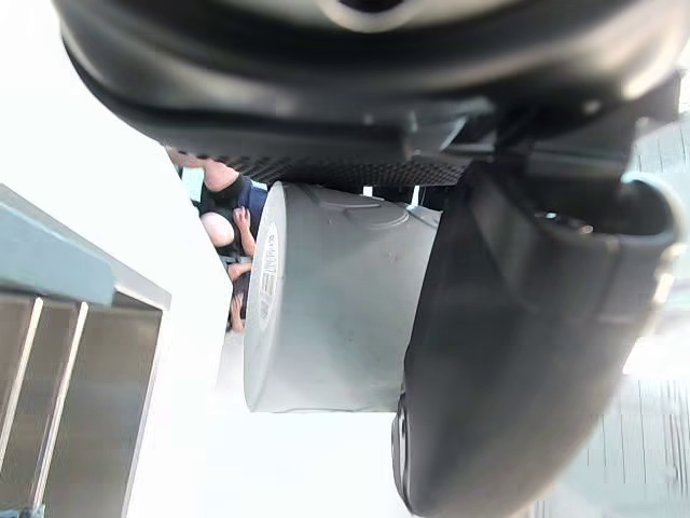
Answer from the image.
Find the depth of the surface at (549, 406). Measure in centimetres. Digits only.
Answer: 5.3
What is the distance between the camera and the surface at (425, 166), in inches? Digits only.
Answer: 2.6
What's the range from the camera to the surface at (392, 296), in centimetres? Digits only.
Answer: 8.0
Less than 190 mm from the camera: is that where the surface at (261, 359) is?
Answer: Yes
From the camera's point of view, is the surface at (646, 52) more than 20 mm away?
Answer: Yes
